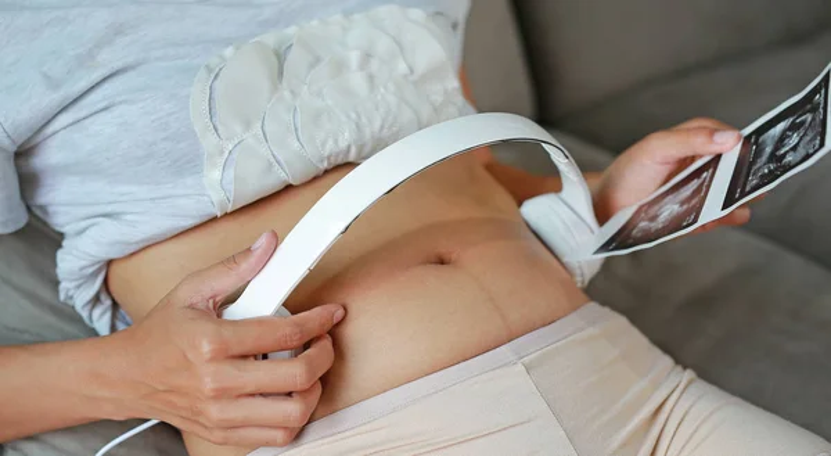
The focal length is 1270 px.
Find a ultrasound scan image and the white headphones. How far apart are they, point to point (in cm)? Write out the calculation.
Ultrasound scan image: pixel (780, 144), depth ≈ 73.4 cm
White headphones: pixel (406, 164), depth ≈ 66.1 cm
Gap across the image ≈ 21.6 cm
Depth gap = 73.4 − 66.1 = 7.3 cm
Straight-line distance = √(gap across the image² + depth gap²) = √(21.6² + 7.3²) = 22.8 cm
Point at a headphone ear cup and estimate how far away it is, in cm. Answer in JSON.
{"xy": [561, 233], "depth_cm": 82.5}
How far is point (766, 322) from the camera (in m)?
0.97
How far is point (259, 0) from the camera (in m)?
0.81
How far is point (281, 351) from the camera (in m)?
0.68
